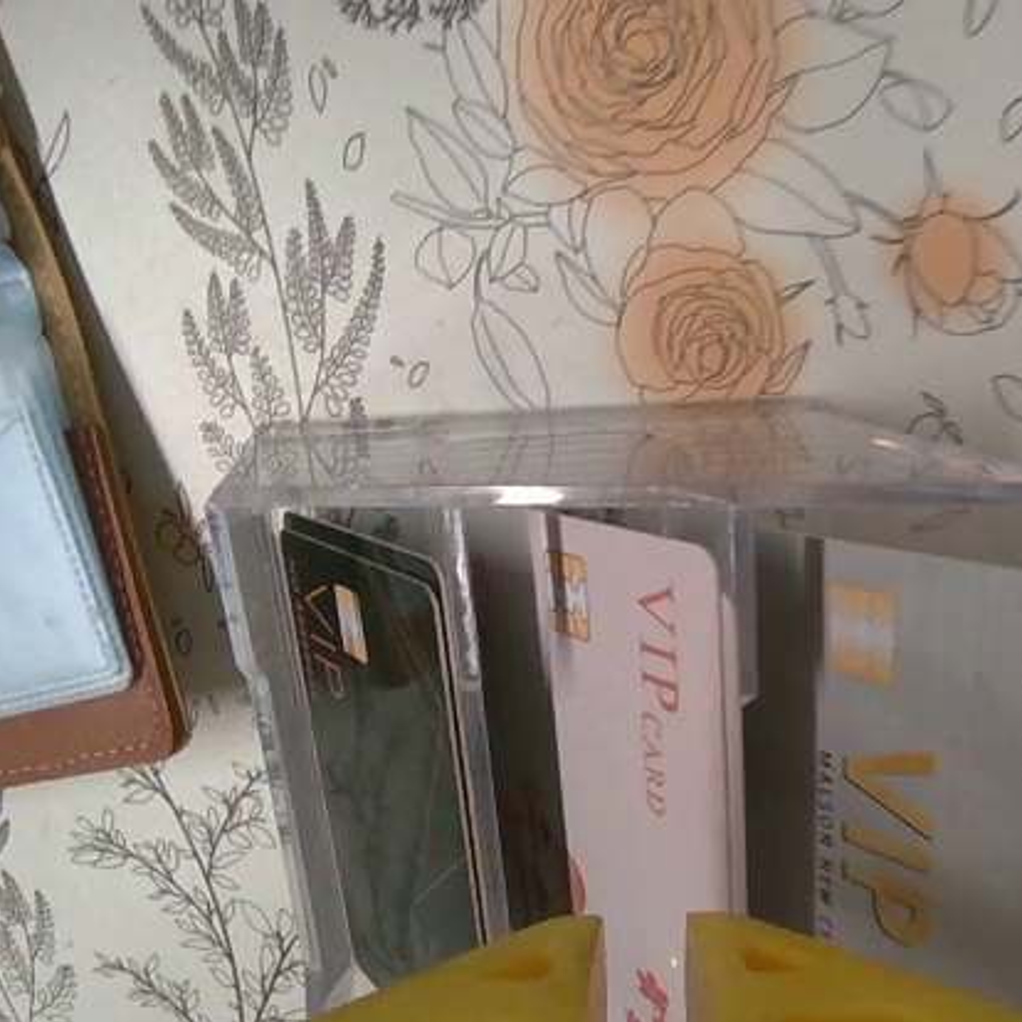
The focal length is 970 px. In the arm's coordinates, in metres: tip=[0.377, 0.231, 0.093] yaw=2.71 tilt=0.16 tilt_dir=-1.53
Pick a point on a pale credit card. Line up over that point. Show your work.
Pale credit card: pixel (959, 685)
Going straight down, the gripper lands at: (658, 818)
Error right in the picture ≈ 0.033 m
Error up in the picture ≈ 0.022 m
Picture right, in the arm's axes = (cos(yaw), sin(yaw)) = (cos(2.71), sin(2.71)) = (-0.908, 0.418)
Picture up, in the arm's axes = (-sin(yaw), cos(yaw)) = (-0.418, -0.908)
Move = error right × picture right + error up × picture up = 0.033 × (-0.908, 0.418) + 0.022 × (-0.418, -0.908) = (-0.039, -0.006) m
Goal = tip + move = (0.377, 0.231) + (-0.039, -0.006) = (0.338, 0.225) m
Length of the move = √((-0.039)² + (-0.006)²) = 0.039 m
Lined up before moving (within 0.02 m)? 0.039 ≥ 0.02, so no
